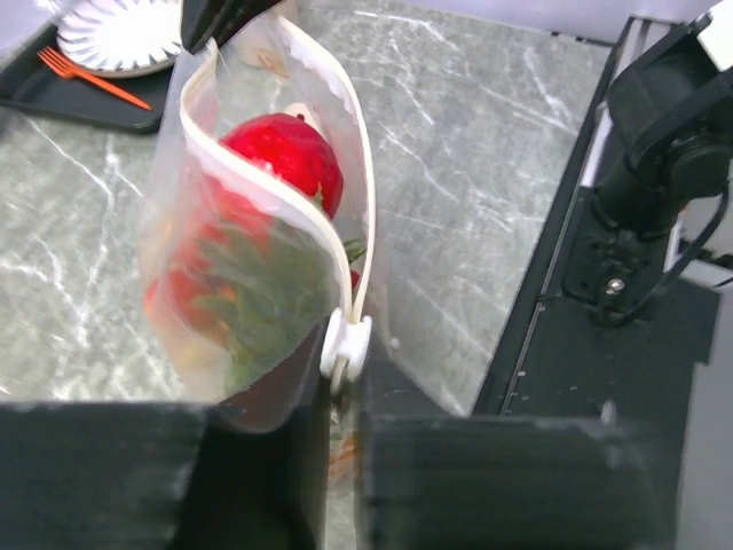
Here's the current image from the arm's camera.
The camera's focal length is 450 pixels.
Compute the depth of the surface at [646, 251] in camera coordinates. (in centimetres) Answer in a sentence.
The distance between the lens and the surface at [646, 251] is 36.2 cm.

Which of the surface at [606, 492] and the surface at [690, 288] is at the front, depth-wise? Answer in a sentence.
Comparing how far the surface at [606, 492] and the surface at [690, 288] are from the camera, the nearer is the surface at [606, 492].

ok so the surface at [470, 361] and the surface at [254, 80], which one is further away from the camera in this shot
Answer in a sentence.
Of the surface at [470, 361] and the surface at [254, 80], the more distant from the viewpoint is the surface at [254, 80].

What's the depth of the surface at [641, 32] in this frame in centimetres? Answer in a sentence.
In camera coordinates, the surface at [641, 32] has a depth of 51.2 cm.

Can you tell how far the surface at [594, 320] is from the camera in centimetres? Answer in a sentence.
The scene depth at the surface at [594, 320] is 34.5 cm.

